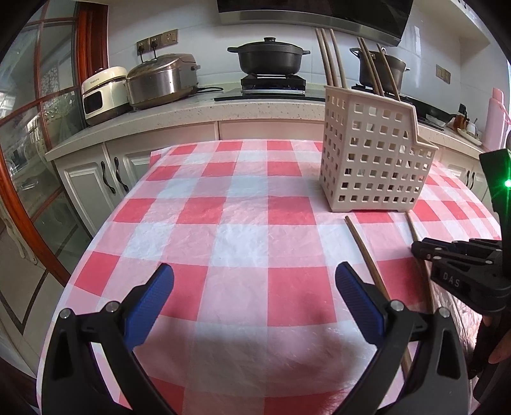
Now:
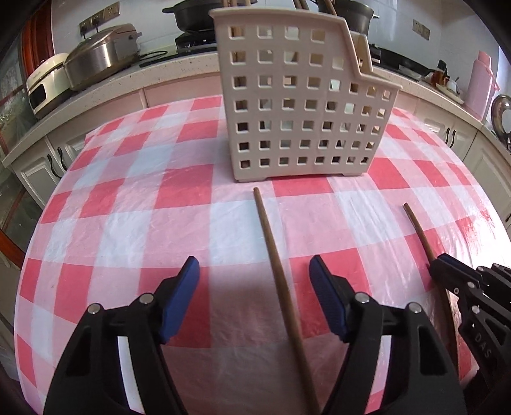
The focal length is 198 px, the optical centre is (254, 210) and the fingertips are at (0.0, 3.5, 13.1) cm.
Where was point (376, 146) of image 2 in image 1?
[420, 190]
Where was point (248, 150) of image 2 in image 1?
[347, 188]
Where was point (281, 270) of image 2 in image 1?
[375, 269]
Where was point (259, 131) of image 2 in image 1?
[356, 176]
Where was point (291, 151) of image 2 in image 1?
[371, 191]
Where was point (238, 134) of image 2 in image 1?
[344, 176]
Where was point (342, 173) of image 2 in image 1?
[397, 209]
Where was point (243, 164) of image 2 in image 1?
[340, 198]
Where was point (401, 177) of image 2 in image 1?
[434, 213]
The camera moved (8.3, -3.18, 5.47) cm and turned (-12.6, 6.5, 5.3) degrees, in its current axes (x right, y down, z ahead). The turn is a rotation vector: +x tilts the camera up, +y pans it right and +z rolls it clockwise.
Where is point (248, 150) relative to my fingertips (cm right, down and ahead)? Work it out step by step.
Same point in image 1: (347, 188)
Lens distortion: too large to triangulate
Estimated depth ≈ 15.5 cm
Right of the camera ≈ -0.5 cm
Down from the camera ≈ -4.9 cm
From the fingertips = (right, down, depth) - fingertips = (-0.5, -4.9, 15.5) - (0.0, 3.5, 13.1) = (-0.5, -8.4, 2.4) cm
Is that point where the fingertips would close? no
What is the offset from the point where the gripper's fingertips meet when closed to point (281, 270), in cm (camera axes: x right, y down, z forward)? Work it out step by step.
Same point in image 1: (375, 269)
Lens distortion: too large to triangulate
Estimated depth ≈ 12.9 cm
Right of the camera ≈ 1.8 cm
Down from the camera ≈ 4.1 cm
From the fingertips = (right, down, depth) - fingertips = (1.8, 4.1, 12.9) - (0.0, 3.5, 13.1) = (1.8, 0.6, -0.2) cm
Is that point where the fingertips would close? yes
